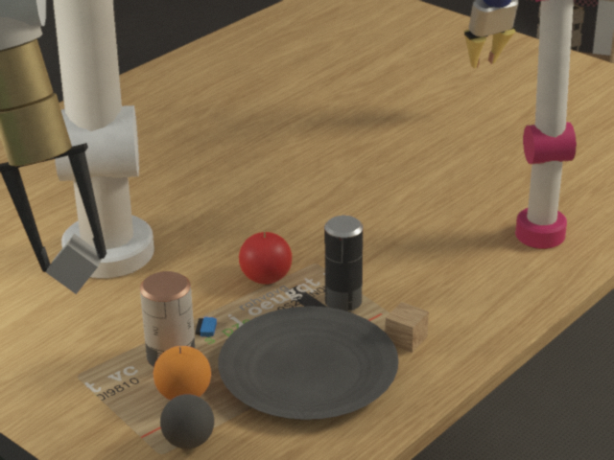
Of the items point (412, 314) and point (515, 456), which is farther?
point (515, 456)

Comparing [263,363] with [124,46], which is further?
[124,46]

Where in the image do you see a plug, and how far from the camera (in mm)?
(205, 327), 1859 mm

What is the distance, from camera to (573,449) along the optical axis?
9.647 feet

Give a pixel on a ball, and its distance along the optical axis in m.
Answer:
[187, 422], 1.626 m

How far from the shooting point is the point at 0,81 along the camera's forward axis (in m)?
1.409

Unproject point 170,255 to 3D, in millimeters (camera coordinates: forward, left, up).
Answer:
(2027, 205, -38)

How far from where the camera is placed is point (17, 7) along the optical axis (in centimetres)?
137.7

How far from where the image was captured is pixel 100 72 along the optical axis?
1848 mm

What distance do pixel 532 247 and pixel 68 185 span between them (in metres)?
0.755

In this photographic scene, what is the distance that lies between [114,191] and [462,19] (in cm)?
105.9

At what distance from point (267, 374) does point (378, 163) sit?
584mm

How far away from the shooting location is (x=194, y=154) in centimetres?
228.2

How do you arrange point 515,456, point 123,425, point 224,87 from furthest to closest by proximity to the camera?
point 515,456 → point 224,87 → point 123,425

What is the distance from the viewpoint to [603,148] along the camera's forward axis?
7.496ft

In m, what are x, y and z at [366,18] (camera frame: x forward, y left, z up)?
(2.741, -0.120, 0.430)

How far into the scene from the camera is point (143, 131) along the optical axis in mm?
2352

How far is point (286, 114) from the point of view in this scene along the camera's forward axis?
239.9cm

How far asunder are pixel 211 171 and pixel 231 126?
154mm
